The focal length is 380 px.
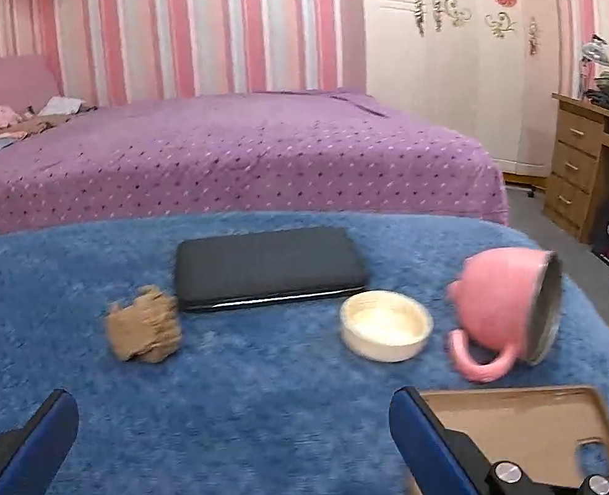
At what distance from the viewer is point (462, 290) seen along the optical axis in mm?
254

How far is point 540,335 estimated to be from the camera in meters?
0.25

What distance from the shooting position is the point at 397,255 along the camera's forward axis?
34.2cm

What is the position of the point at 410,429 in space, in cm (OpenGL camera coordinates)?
(3.2, -5.0, -9.7)

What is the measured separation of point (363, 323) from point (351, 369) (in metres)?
0.04

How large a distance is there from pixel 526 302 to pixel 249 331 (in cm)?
18.6

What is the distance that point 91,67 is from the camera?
7.742 feet

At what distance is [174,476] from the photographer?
15.6 centimetres

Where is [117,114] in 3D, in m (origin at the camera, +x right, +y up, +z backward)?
(-0.920, 0.707, -1.709)

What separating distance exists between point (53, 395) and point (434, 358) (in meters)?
0.23

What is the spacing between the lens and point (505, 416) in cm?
19.1

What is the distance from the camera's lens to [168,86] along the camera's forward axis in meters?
2.54

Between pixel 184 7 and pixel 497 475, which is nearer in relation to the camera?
pixel 497 475

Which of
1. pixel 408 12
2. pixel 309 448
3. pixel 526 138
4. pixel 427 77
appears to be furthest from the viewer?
pixel 526 138

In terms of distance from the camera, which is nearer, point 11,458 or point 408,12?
point 11,458

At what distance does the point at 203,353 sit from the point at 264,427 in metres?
0.07

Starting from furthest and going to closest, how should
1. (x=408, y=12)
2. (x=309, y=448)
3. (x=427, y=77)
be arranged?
(x=427, y=77)
(x=408, y=12)
(x=309, y=448)

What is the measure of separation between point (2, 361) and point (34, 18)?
10.578 ft

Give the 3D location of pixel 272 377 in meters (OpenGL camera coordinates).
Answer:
(-0.018, -0.079, -0.223)

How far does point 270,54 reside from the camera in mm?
2551

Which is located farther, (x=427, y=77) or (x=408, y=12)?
(x=427, y=77)

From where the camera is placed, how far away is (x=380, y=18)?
1973 mm

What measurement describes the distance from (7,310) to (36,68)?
2.85 m
